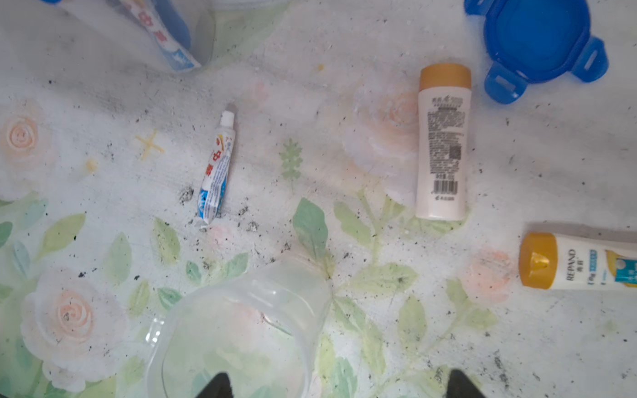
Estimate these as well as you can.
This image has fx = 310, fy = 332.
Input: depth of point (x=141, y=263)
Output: ~30.6 cm
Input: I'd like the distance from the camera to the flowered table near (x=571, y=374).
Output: ~24.7 cm
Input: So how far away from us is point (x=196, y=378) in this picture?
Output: ~29.2 cm
